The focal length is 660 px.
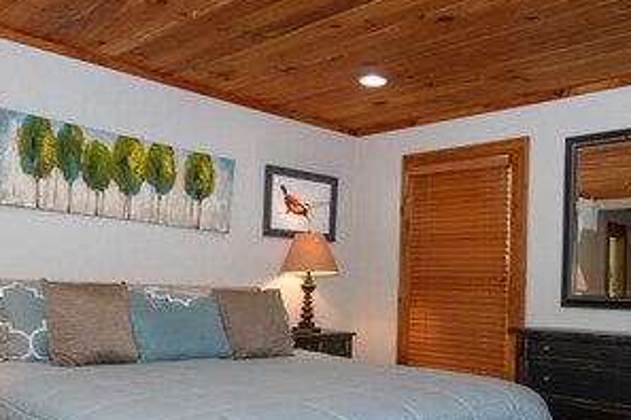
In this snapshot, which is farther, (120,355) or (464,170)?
(464,170)

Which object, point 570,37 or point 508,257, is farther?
point 508,257

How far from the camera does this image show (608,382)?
330 cm

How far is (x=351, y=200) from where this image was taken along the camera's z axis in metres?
5.34

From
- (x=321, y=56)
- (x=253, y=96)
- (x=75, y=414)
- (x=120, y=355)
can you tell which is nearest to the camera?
(x=75, y=414)

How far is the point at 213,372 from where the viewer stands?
2741mm

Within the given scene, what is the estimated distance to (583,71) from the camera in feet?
12.4

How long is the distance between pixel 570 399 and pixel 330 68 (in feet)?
7.54

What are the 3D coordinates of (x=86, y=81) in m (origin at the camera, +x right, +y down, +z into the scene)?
(-1.29, -0.71, 3.81)

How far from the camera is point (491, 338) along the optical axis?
170 inches

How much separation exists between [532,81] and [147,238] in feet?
8.23

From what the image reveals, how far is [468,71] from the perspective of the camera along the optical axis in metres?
3.85

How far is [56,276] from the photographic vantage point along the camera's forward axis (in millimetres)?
3592

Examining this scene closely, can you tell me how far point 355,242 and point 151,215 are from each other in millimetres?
1856

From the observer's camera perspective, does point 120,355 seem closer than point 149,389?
No

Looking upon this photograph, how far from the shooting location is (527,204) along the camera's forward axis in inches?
167

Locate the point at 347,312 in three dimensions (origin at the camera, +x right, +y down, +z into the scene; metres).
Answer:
(0.26, 0.84, 5.20)

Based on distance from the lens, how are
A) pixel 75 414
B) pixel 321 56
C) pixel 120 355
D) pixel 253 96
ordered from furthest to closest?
pixel 253 96 > pixel 321 56 > pixel 120 355 > pixel 75 414

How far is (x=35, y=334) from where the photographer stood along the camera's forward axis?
9.63ft

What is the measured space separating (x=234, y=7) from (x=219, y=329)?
5.15ft

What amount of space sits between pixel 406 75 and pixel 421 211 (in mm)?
1259

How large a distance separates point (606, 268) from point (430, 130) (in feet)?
5.53

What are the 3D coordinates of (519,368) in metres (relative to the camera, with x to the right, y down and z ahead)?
(1.18, 0.92, 3.67)
